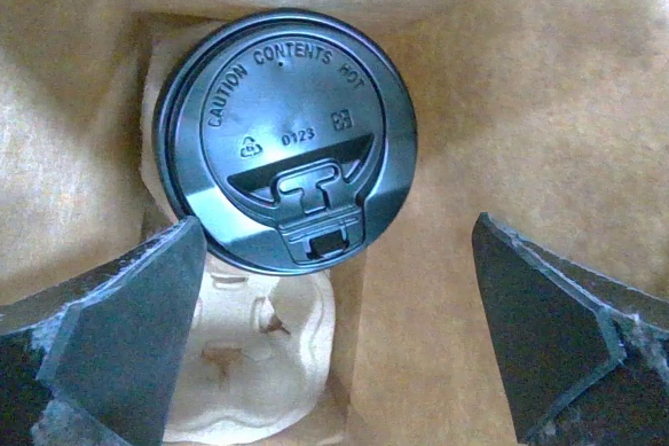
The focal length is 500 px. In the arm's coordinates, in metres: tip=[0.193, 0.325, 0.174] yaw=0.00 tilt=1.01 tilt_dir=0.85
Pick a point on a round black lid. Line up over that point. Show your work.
Round black lid: pixel (256, 95)
Spot straight below the gripper: (318, 222)
Error right in the picture ≈ -0.014 m
Error up in the picture ≈ 0.039 m
Picture right, in the arm's axes = (cos(yaw), sin(yaw)) = (cos(0.00), sin(0.00)) = (1.000, 0.000)
Picture up, in the arm's axes = (-sin(yaw), cos(yaw)) = (0.000, 1.000)
Move = error right × picture right + error up × picture up = -0.014 × (1.000, 0.000) + 0.039 × (0.000, 1.000) = (-0.014, 0.039) m
Target = tip + move = (0.193, 0.325) + (-0.014, 0.039) = (0.179, 0.364) m
Distance to move = √((-0.014)² + 0.039²) = 0.041 m
Lined up before the move (within 0.02 m)? 0.041 ≥ 0.02, so no
